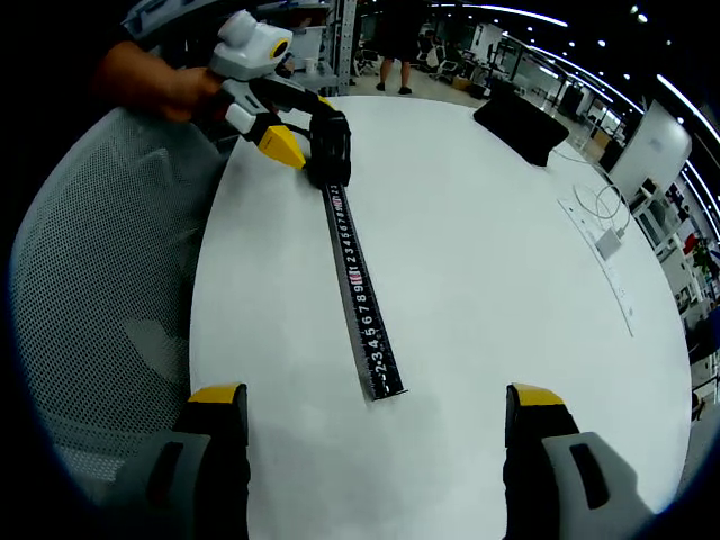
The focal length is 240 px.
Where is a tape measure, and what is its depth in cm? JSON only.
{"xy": [378, 371], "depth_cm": 16.1}
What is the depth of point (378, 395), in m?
0.151
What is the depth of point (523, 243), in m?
0.262
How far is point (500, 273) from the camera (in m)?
0.232
